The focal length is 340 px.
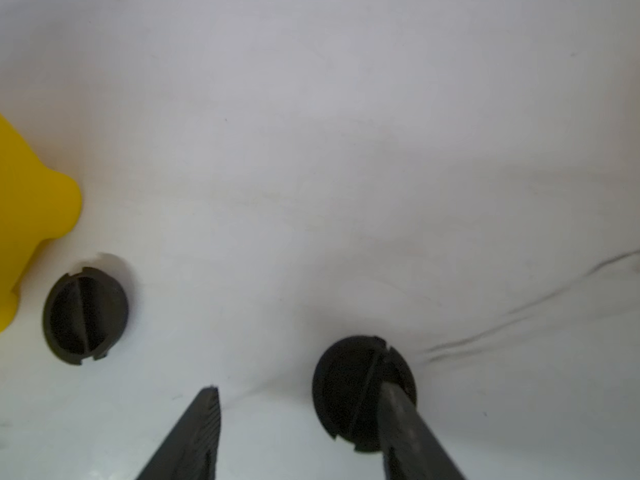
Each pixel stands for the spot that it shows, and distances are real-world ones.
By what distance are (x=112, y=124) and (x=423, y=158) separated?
0.445 feet

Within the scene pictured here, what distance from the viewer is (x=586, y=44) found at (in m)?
0.14

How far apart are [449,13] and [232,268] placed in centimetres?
13.2

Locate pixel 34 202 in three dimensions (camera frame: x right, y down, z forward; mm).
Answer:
(-109, -14, 123)

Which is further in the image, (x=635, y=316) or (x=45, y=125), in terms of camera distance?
(x=45, y=125)

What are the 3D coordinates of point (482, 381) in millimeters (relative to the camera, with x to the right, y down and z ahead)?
(56, 45, 128)

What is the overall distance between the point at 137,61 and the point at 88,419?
0.14 meters

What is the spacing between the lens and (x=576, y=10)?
5.37 inches

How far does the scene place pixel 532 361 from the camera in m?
0.13

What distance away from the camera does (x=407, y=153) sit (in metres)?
0.14

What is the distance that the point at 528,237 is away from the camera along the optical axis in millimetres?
131

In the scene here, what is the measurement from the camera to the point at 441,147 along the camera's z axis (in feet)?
0.44

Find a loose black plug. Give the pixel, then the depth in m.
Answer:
[353,389], 0.125 m

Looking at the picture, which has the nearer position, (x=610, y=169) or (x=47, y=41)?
(x=610, y=169)

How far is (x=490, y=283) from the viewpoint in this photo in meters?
0.13

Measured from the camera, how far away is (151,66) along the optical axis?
14.8 cm

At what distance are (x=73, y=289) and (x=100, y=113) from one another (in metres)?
0.07
